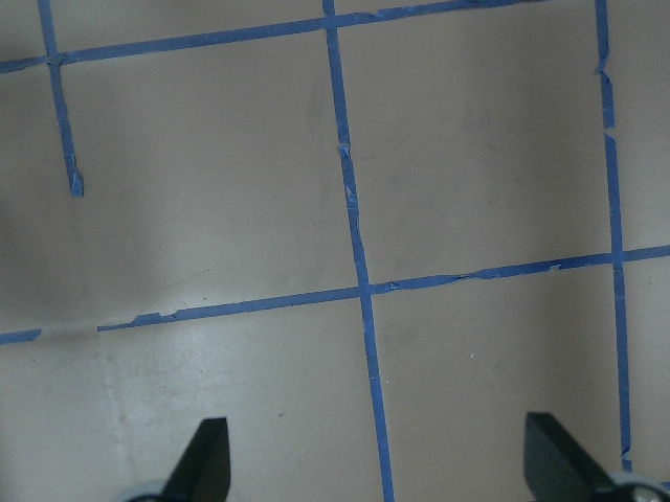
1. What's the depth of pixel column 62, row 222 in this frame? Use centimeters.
43.5 cm
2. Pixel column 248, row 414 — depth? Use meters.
0.462 m
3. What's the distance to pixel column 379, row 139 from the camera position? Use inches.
17.0 in
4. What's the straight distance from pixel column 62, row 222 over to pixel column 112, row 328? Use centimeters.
10.7 cm
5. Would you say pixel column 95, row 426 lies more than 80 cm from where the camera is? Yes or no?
no
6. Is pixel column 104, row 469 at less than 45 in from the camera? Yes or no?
yes
